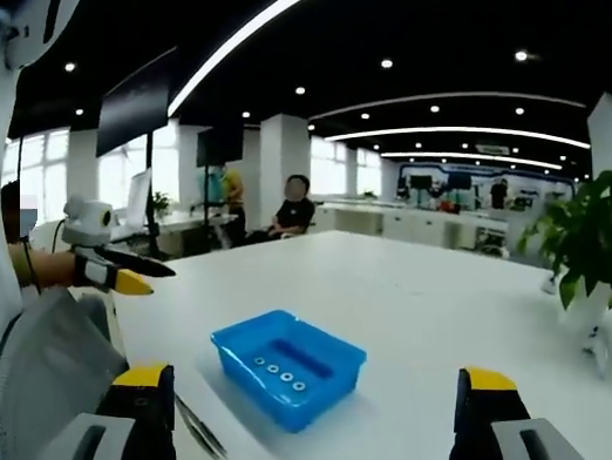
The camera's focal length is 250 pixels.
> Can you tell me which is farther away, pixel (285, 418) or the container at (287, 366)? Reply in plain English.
Between pixel (285, 418) and the container at (287, 366), the one lying at greater depth is the container at (287, 366).
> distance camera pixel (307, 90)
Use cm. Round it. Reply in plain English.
From where the picture was taken, pixel (307, 90) is about 354 cm away.
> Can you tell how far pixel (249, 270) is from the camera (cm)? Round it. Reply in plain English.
Pixel (249, 270) sits 72 cm from the camera.
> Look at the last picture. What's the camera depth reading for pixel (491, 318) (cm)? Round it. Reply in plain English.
The z-distance from the camera to pixel (491, 318) is 38 cm.
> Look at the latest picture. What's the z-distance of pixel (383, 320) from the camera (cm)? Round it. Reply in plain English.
The range from the camera to pixel (383, 320) is 42 cm.
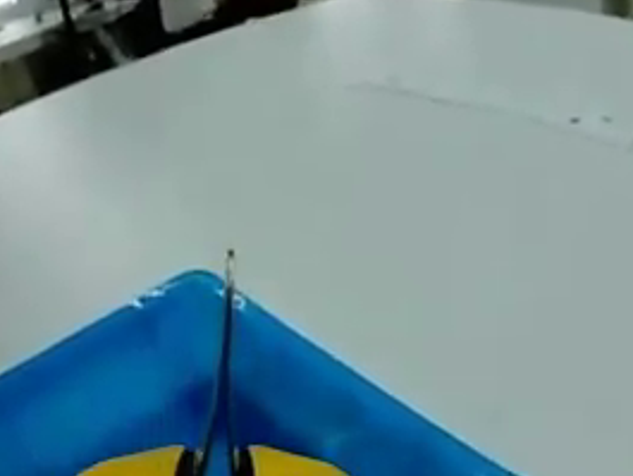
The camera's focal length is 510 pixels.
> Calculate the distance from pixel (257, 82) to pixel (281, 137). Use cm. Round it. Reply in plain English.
The distance separating pixel (257, 82) and pixel (281, 137) is roughly 17 cm.
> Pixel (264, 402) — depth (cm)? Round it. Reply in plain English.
The estimated depth of pixel (264, 402) from the camera is 18 cm.
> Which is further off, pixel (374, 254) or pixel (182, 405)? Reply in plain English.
When pixel (374, 254) and pixel (182, 405) are compared by camera distance, the farther is pixel (374, 254).
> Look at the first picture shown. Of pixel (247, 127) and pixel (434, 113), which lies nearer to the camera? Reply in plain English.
The nearer to the camera, of pixel (247, 127) and pixel (434, 113), is pixel (434, 113).
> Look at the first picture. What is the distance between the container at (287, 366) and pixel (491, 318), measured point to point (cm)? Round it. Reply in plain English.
The distance from the container at (287, 366) to pixel (491, 318) is 41 cm.
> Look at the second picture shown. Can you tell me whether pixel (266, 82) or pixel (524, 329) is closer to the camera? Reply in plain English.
Measured from the camera, the closer of pixel (266, 82) and pixel (524, 329) is pixel (524, 329).
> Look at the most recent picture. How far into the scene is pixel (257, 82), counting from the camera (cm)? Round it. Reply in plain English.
The estimated depth of pixel (257, 82) from the camera is 56 cm.
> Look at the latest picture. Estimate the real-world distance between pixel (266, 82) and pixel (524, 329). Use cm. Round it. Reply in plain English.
The actual distance between pixel (266, 82) and pixel (524, 329) is close to 44 cm.
